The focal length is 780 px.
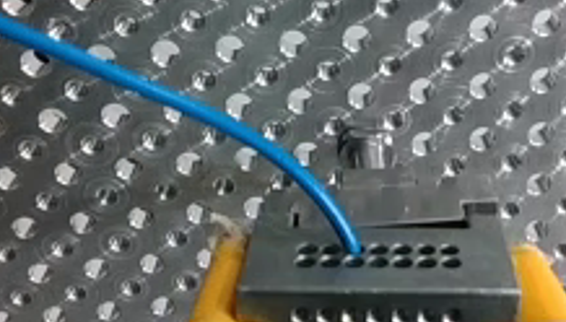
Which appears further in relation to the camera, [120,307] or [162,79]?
[120,307]

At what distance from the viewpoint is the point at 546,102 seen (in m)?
0.253

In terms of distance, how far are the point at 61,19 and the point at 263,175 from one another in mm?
81

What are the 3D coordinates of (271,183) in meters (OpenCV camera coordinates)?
(-0.004, 0.008, 0.275)

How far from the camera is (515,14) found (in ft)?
0.784

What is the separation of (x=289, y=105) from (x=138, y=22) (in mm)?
54

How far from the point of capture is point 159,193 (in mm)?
278

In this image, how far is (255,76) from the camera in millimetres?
254

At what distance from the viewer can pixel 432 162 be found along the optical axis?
0.267 meters

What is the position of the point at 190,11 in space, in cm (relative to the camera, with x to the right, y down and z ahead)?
(-2.9, -4.7, 24.8)

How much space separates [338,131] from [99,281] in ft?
0.350

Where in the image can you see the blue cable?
[115,76]

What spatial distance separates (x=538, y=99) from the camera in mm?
252

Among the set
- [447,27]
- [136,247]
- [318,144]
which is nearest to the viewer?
[447,27]

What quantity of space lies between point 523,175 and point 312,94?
0.080 m

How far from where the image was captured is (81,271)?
29.4 cm

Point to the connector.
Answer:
(375, 271)

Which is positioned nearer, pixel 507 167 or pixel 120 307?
pixel 507 167

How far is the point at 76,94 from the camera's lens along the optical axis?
261 millimetres
